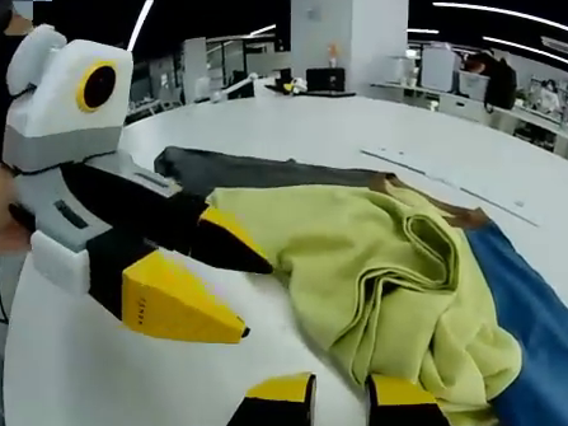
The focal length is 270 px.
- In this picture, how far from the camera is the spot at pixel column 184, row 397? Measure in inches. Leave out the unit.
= 4.5
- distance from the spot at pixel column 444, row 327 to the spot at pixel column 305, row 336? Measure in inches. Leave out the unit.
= 3.0
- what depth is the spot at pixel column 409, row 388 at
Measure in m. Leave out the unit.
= 0.076
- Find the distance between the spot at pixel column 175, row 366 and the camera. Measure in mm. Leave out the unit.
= 132
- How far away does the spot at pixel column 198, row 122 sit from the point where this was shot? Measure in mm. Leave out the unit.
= 827
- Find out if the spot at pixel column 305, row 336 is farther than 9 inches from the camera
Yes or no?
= No
